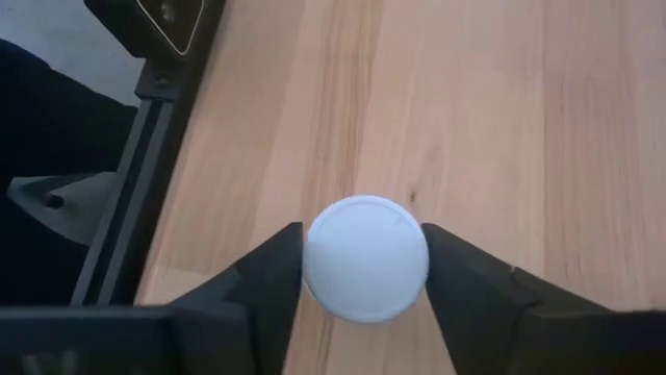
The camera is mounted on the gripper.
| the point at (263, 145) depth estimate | 18.0 cm. |
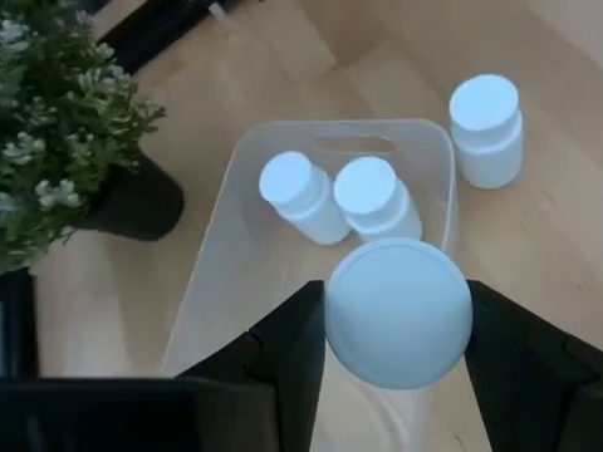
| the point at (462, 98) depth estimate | 21.8 cm. |
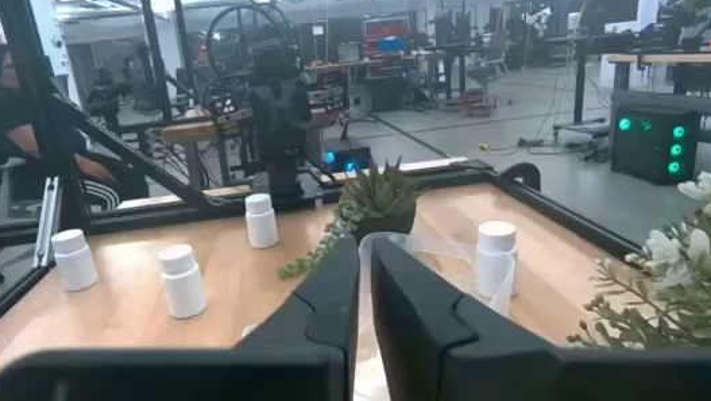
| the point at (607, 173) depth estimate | 356.0 cm. |
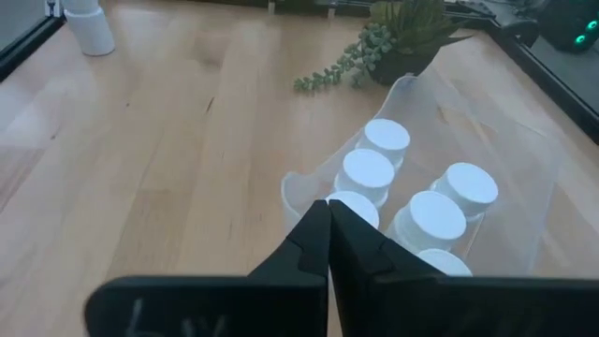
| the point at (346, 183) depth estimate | 20.9 cm. |
